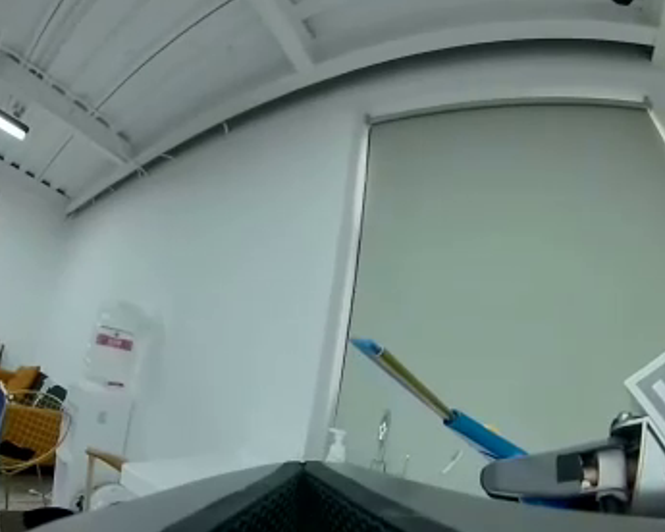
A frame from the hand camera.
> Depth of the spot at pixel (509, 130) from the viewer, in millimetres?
1282 millimetres
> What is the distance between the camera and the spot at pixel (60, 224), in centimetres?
294.2 centimetres
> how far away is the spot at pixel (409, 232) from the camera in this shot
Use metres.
1.244 metres
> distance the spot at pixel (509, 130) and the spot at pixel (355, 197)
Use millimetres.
815 millimetres
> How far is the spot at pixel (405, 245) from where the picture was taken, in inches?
48.1 inches
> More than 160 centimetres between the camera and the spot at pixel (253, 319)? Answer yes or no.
no
